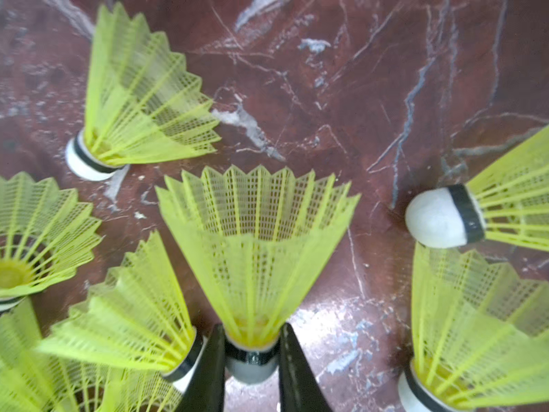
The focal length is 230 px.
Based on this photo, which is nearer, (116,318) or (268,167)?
(116,318)

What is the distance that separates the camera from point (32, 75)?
0.13m

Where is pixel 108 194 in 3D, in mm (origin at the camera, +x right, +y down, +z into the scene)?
(-105, -7, 135)

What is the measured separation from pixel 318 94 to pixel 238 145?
5.1 centimetres

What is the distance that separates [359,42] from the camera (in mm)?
127

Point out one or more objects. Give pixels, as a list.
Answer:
- shuttlecock [254, 256]

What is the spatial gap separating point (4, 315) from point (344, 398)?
196 millimetres

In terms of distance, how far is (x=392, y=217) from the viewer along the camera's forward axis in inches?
5.22

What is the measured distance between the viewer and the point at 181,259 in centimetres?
13.7

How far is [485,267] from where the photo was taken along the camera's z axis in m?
0.13

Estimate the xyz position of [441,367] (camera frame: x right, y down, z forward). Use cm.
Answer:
(6.9, 6.3, 10.5)

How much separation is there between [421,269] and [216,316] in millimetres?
110

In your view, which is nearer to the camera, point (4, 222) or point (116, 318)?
point (116, 318)

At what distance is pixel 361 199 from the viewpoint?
0.13 metres

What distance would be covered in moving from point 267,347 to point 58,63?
0.19 meters

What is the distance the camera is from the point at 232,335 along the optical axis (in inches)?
3.13

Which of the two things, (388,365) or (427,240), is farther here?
(388,365)

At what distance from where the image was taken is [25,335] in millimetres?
121
